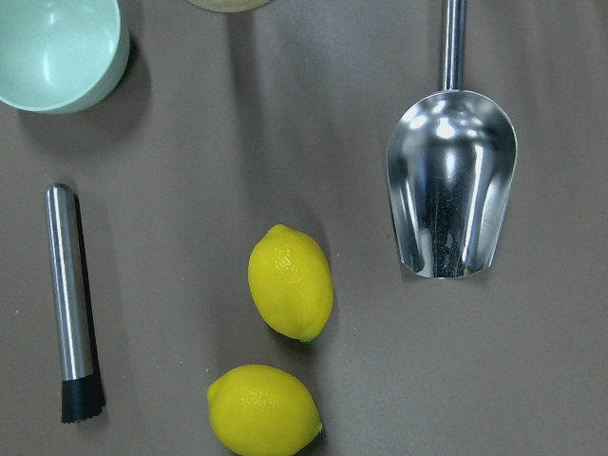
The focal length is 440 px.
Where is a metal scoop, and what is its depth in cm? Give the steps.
Location: (452, 144)
Opposite edges: (389, 138), (515, 138)
Span in the image = 515 − 389 = 126 px
Real span ≈ 9.3 cm
Depth = focal length × real span / span in the image = 440 × 9.3 / 126 = 32.5 cm
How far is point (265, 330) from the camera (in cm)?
38.2
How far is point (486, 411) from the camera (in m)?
0.36
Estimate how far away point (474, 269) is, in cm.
35.0
